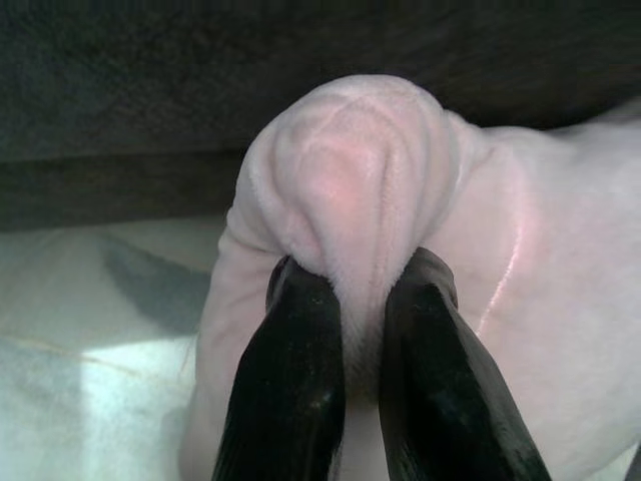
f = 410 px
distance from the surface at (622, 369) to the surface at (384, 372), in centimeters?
Best guess: 9.2 cm.
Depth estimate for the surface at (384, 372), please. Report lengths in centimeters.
I'd estimate 6.6 cm.
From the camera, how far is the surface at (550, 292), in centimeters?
About 11.4 cm.
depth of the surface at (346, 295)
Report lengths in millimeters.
It's roughly 70 mm from the lens.
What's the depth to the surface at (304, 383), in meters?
Approximately 0.057 m.
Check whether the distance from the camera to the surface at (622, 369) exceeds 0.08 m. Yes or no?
yes
